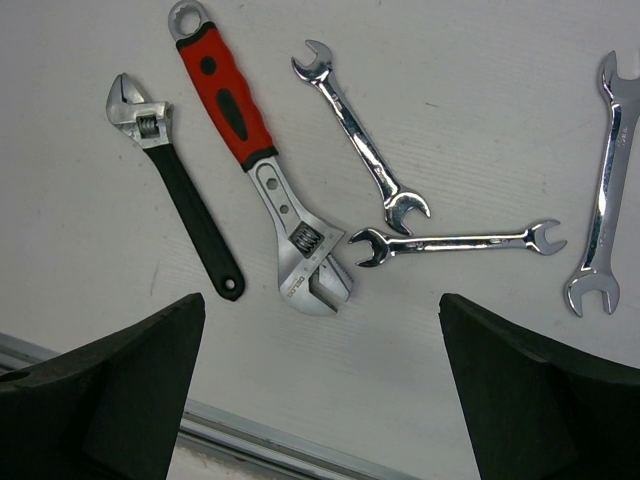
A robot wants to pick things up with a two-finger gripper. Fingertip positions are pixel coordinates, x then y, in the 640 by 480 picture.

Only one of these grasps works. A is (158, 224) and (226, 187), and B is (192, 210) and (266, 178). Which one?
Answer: A

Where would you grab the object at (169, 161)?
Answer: [[160, 202], [204, 172]]

